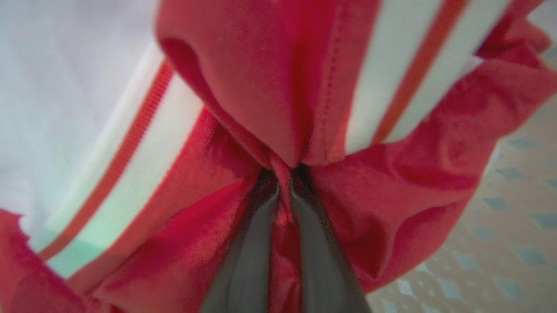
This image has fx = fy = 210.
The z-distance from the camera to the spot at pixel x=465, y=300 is 0.165m.
